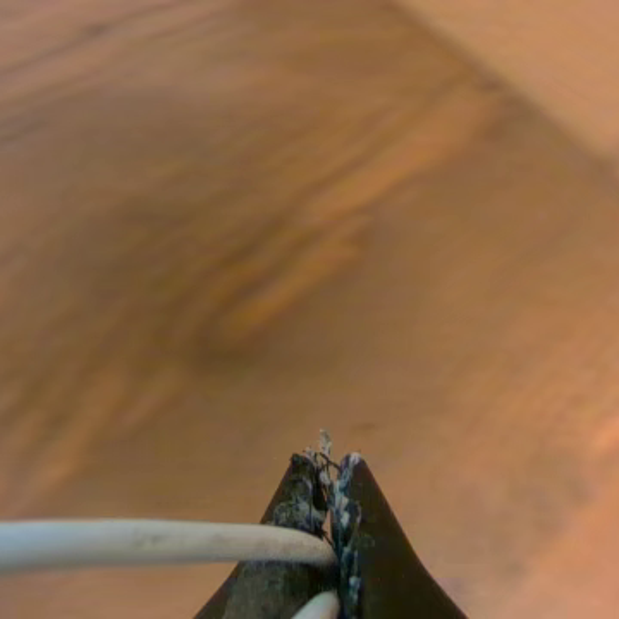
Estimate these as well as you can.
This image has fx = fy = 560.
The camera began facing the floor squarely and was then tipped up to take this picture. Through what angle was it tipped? approximately 25°
